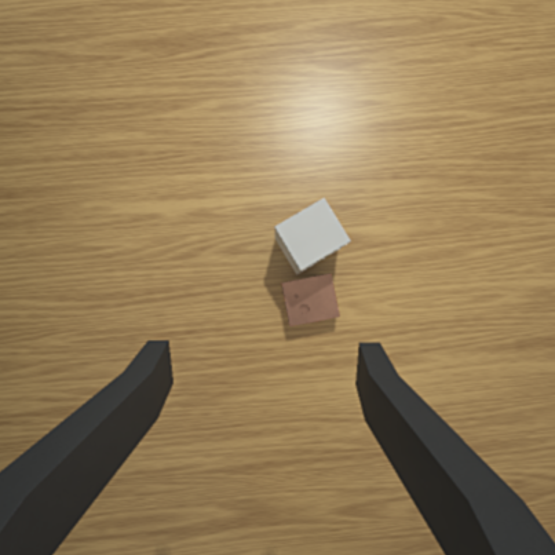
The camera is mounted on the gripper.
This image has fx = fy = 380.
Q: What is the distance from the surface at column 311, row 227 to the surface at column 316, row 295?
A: 9.5 cm
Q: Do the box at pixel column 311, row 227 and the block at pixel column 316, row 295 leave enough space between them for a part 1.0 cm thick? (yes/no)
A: no
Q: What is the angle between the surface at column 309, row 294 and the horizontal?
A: 0°
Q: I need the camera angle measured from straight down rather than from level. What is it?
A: 2°
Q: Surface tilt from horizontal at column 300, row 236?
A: 0°
